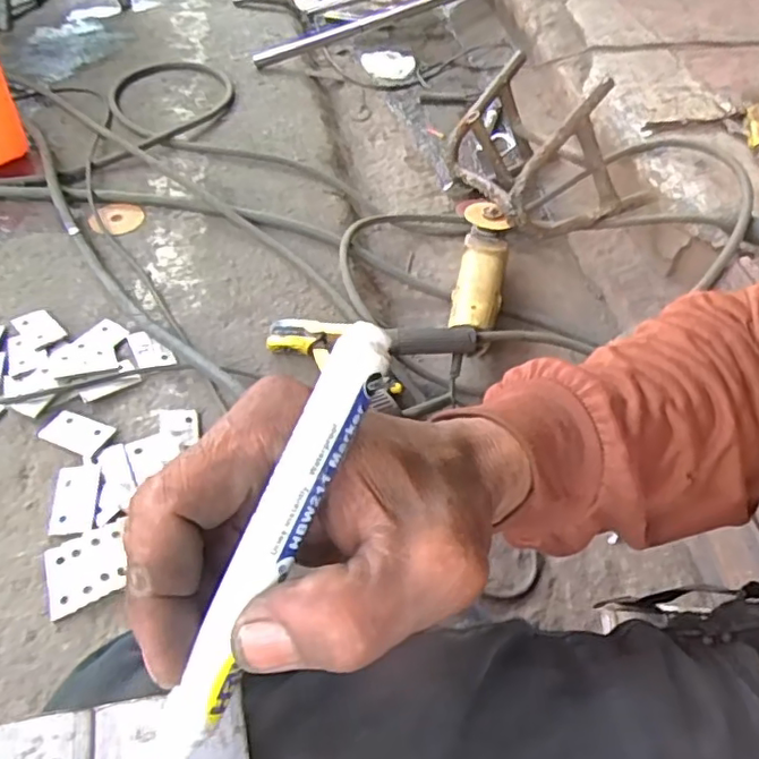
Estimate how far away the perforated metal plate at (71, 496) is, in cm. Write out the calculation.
Edge pixels: (80, 465), (68, 536)
True size ≈ 7.0 cm
Size in pixels = sqrt((80 - 68)^2 + (536 - 465)^2) = 72 px
Focal length ≈ 640 px
Distance from the camera = focal length * true size / size in pixels = 640 * 7.0 / 72 = 62.2 cm
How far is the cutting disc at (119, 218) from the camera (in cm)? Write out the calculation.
Edge pixels: (87, 219), (145, 219)
True size ≈ 8.3 cm
Size in pixels = 145 - 87 = 58 px
Distance from the camera = focal length * true size / size in pixels = 640 * 8.3 / 58 = 91.6 cm
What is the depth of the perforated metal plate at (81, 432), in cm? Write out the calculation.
Edge pixels: (37, 434), (116, 430)
True size ≈ 8.3 cm
Size in pixels = sqrt((116 - 37)^2 + (434 - 430)^2) = 79 px
Distance from the camera = focal length * true size / size in pixels = 640 * 8.3 / 79 = 67.2 cm
